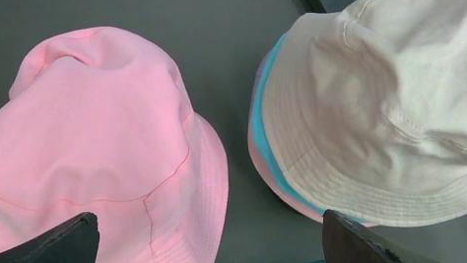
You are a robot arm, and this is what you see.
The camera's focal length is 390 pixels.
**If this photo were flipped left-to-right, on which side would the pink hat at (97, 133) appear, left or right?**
right

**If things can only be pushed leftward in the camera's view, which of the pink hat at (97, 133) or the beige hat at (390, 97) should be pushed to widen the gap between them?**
the pink hat

